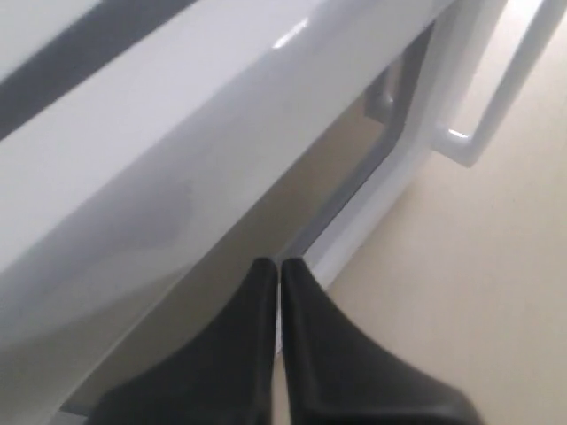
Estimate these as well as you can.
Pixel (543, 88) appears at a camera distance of 41.7 centimeters.
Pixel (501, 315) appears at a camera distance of 30.9 centimeters.
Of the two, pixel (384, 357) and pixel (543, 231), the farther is pixel (543, 231).
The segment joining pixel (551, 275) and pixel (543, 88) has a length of 19.3 centimeters.
